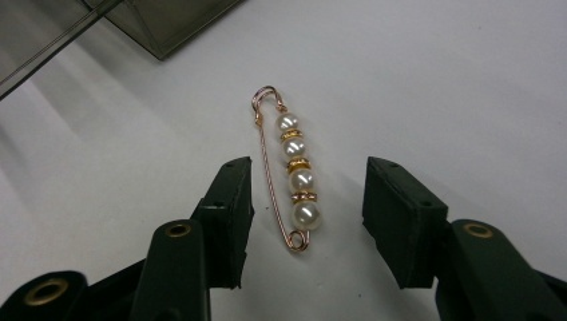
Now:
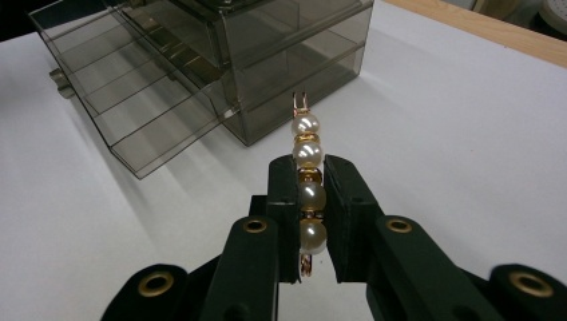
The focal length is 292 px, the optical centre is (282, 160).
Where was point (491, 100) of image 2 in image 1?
out of view
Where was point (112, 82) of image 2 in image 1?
out of view
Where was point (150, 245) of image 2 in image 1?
[23, 214]
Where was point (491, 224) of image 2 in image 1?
[509, 127]
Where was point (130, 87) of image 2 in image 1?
out of view
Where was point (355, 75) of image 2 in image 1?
out of view
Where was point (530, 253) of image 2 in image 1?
out of view
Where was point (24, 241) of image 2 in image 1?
out of view
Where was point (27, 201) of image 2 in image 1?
out of view
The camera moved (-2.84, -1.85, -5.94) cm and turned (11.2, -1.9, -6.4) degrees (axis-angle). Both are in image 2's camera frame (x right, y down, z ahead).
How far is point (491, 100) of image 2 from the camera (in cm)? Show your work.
In image 1: out of view, so can't triangulate
Depth ≈ 24.9 cm
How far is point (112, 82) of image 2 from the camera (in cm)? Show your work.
In image 1: out of view, so can't triangulate
Depth ≈ 29.2 cm
